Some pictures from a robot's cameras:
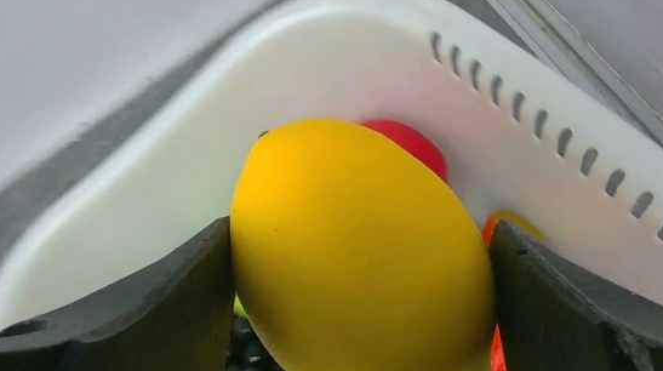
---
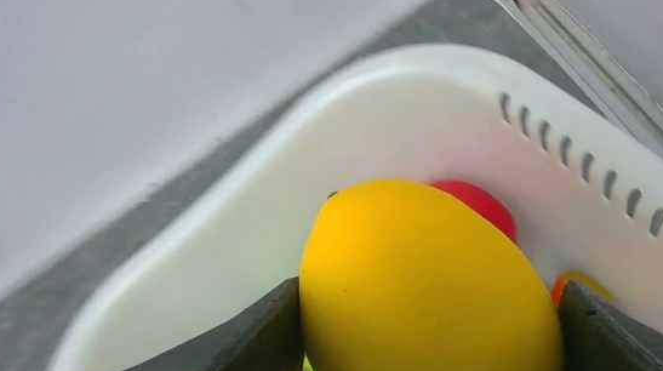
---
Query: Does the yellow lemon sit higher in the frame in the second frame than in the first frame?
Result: no
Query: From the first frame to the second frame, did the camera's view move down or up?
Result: up
